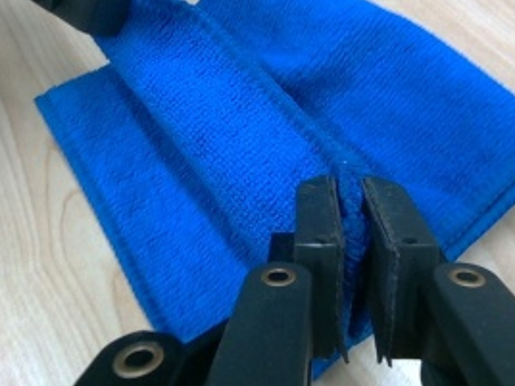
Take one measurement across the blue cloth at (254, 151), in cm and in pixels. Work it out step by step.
True size ~ 13.3 cm
Edges: (125, 271), (400, 17)
Size in pixels = sqrt((400 - 125)**2 + (271 - 17)**2) = 374 px
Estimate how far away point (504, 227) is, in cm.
14.6
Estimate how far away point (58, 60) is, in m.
0.207
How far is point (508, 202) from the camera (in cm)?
13.5
